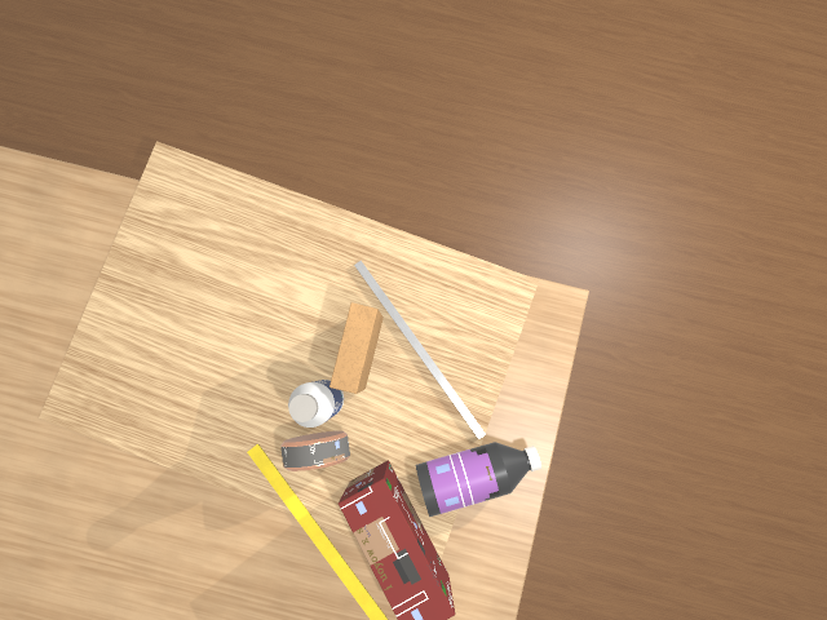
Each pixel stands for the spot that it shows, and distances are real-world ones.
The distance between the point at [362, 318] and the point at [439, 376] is 16.7 centimeters.
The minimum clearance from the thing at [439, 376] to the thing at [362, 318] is 0.9 centimeters.
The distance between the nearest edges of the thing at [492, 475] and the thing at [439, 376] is 1.2 centimeters.
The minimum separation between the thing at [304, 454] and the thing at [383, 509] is 3.1 centimeters.
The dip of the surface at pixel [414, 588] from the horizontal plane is 0°.
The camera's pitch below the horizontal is 85°.
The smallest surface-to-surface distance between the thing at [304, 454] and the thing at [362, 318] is 5.7 centimeters.
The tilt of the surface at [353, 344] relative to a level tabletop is 0°.
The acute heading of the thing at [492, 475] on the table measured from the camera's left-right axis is 16°.
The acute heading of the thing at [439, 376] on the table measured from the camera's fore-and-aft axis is 36°.
